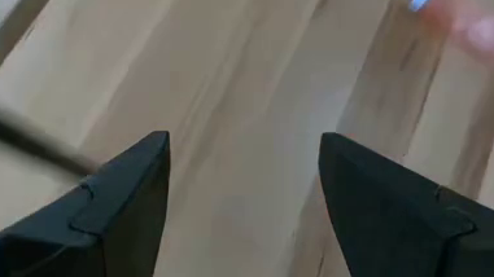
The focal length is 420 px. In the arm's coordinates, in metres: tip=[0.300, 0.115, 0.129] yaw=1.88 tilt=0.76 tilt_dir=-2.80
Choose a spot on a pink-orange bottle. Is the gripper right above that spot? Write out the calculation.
Pink-orange bottle: at (484, 31)
Going straight down, the gripper lands at: (241, 211)
Offset right in the picture ≈ 0.158 m
Offset up in the picture ≈ 0.109 m
Picture right, in the arm's axes = (cos(yaw), sin(yaw)) = (cos(1.88), sin(1.88)) = (-0.304, 0.953)
Picture up, in the arm's axes = (-sin(yaw), cos(yaw)) = (-0.953, -0.304)
Move = offset right × picture right + offset up × picture up = 0.158 × (-0.304, 0.953) + 0.109 × (-0.953, -0.304) = (-0.152, 0.117) m
Goal = tip + move = (0.300, 0.115) + (-0.152, 0.117) = (0.148, 0.232) m
Length of the move = √((-0.152)² + 0.117²) = 0.192 m
Lined up (within 0.02 m)? 0.192 ≥ 0.02, so no
